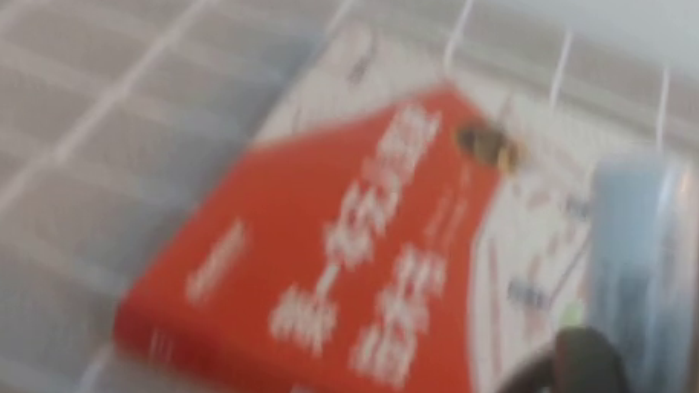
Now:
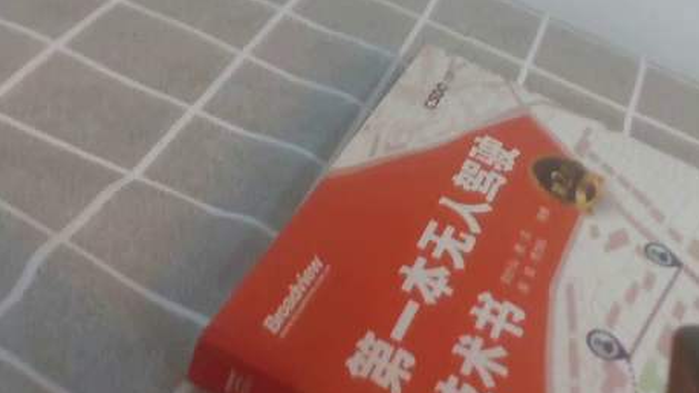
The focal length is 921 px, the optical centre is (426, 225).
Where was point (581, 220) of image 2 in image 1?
[504, 181]
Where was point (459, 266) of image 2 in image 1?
[381, 228]
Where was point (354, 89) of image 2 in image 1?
[279, 67]
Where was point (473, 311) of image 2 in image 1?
[395, 268]
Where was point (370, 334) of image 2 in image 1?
[293, 292]
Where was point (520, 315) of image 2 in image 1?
[442, 270]
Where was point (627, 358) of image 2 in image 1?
[547, 305]
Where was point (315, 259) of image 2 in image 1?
[238, 226]
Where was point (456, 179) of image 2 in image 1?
[378, 148]
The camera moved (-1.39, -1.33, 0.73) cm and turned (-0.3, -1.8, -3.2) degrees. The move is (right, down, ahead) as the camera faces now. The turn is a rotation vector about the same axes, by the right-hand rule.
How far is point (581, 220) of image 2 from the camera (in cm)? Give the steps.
Match in image 1: (504, 181)
Lens distortion: small
With the camera's turn undone = (504, 181) rotated by (0.3, 1.8, 3.2) degrees = (536, 181)
Parallax in x = 536 − 581 = -45 px
Pixels from centre = 536 − 426 = 110 px
Depth = (focal length × move right − pixels from centre × move ahead) / parallax = (921 × (-1.39) − 110 × 0.73) / (-45) = (-1280.19 − 80.3) / (-45) = -1360.49 / (-45) = 30.2 cm
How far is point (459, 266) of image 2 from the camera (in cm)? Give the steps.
Match in image 1: (381, 228)
Lens distortion: small
With the camera's turn undone = (381, 228) rotated by (0.3, 1.8, 3.2) degrees = (410, 221)
Parallax in x = 410 − 459 = -49 px
Pixels from centre = 410 − 426 = -16 px
Depth = (focal length × move right − pixels from centre × move ahead) / parallax = (921 × (-1.39) − (-16) × 0.73) / (-49) = (-1280.19 − (-11.68)) / (-49) = -1268.51 / (-49) = 25.9 cm
